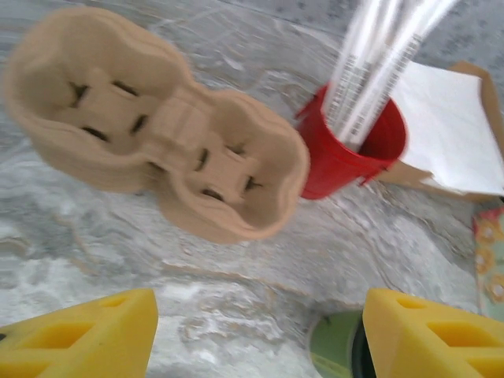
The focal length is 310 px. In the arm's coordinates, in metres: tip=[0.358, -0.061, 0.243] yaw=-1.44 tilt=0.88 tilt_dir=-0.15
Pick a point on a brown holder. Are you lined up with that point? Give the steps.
Brown holder: pixel (107, 100)
Spot straight below the gripper: (185, 312)
Error right in the image ~ -0.083 m
Error up in the image ~ 0.152 m
Image right, in the arm's axes = (cos(yaw), sin(yaw)) = (cos(-1.44), sin(-1.44)) = (0.130, -0.991)
Image up, in the arm's axes = (-sin(yaw), cos(yaw)) = (0.991, 0.130)
Move = error right * image right + error up * image up = -0.083 * (0.130, -0.991) + 0.152 * (0.991, 0.130) = (0.140, 0.102) m
New position = tip + move = (0.358, -0.061) + (0.140, 0.102) = (0.498, 0.041) m
Length of the move = sqrt(0.140**2 + 0.102**2) = 0.173 m
Lined up (within 0.02 m)? 0.173 >= 0.02, so no
